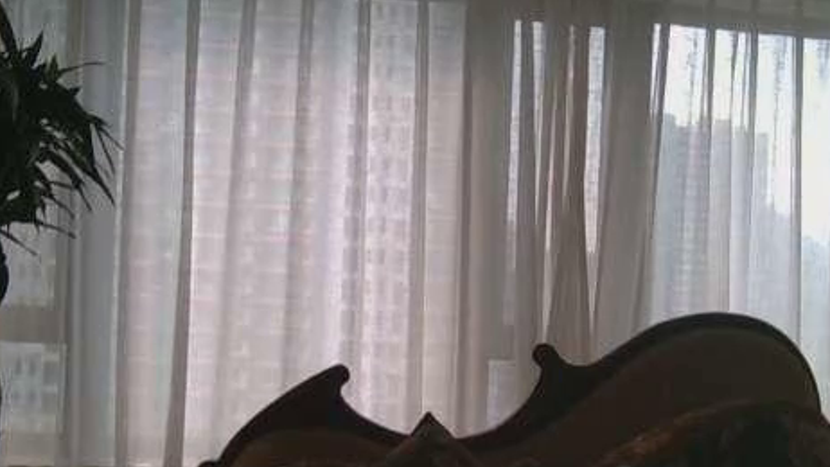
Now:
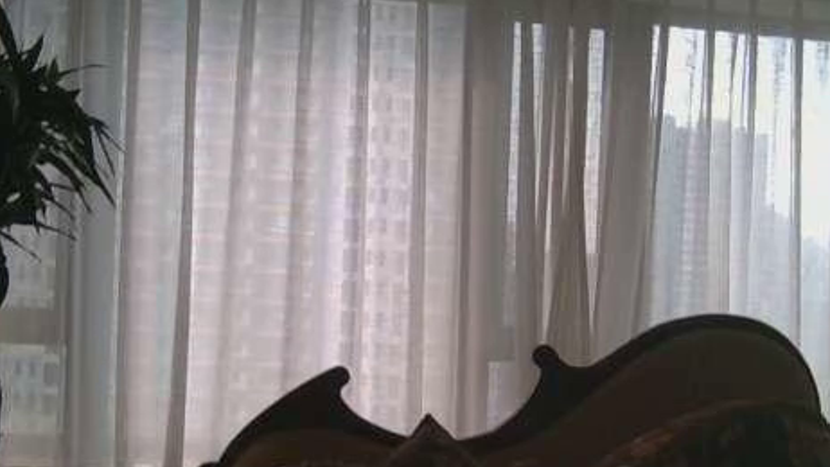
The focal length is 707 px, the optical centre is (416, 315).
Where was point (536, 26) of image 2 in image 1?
[536, 24]
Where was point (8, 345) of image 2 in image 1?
[7, 344]
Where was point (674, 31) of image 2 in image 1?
[675, 29]
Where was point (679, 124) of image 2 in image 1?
[680, 123]
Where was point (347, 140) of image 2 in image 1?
[347, 139]
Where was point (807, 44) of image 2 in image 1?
[808, 42]
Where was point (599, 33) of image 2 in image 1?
[599, 31]
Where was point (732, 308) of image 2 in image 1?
[732, 307]
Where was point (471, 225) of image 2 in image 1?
[471, 224]
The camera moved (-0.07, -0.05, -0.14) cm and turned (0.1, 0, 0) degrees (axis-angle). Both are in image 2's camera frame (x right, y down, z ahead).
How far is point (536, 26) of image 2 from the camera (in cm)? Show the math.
In image 1: (536, 24)
Lens distortion: small
Without the rotation = (536, 24) rotated by (-0.1, 0, 0) degrees = (536, 25)
Shift in y = 25 - 26 = -1 px, too small to triangulate
Estimated depth ≈ 249.1 cm
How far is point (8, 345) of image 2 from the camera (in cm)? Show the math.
In image 1: (7, 344)
Lens distortion: small
Without the rotation = (7, 344) rotated by (-0.1, 0, 0) degrees = (7, 345)
Shift in x = 7 - 8 = -1 px, too small to triangulate
Estimated depth ≈ 232.8 cm
